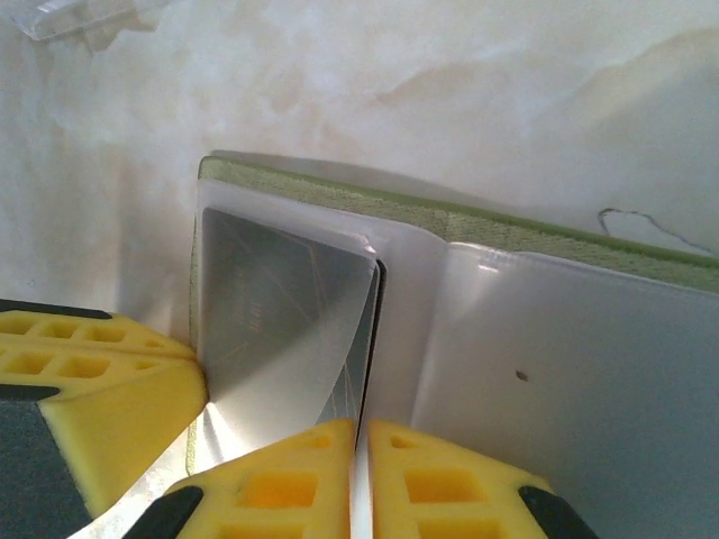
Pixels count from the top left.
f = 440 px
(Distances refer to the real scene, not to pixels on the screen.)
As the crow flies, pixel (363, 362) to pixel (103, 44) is 13.4 centimeters.
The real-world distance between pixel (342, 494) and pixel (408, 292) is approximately 4.0 centimeters.
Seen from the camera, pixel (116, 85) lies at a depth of 14.2 centimeters.
